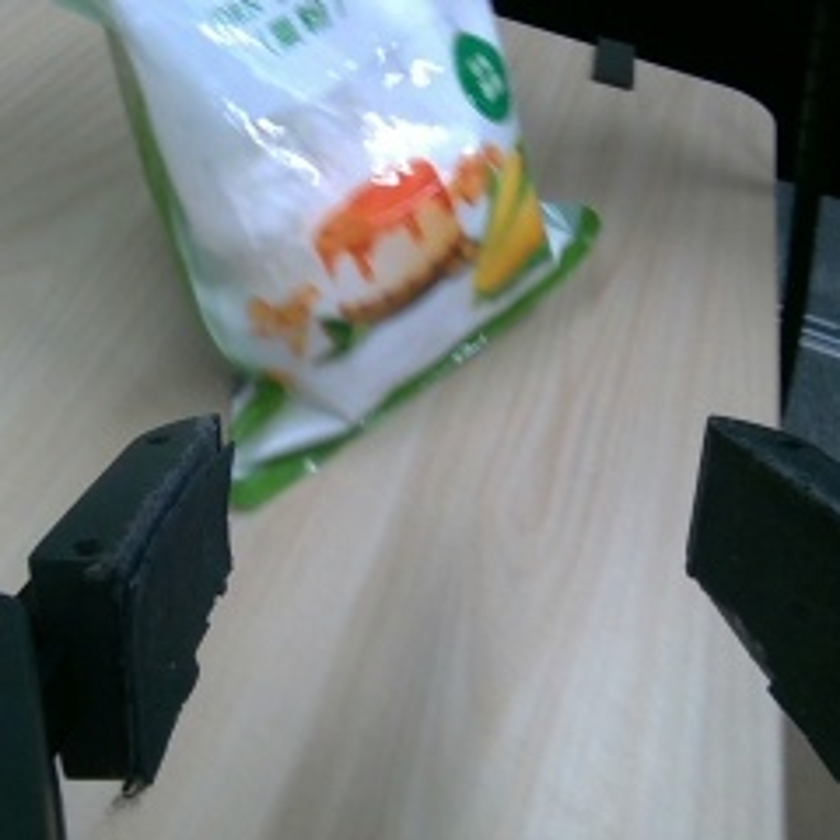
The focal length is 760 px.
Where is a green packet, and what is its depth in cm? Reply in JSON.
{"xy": [372, 236], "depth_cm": 18.3}
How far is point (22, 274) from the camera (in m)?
0.233
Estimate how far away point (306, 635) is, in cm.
17.6
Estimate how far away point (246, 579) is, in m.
0.183
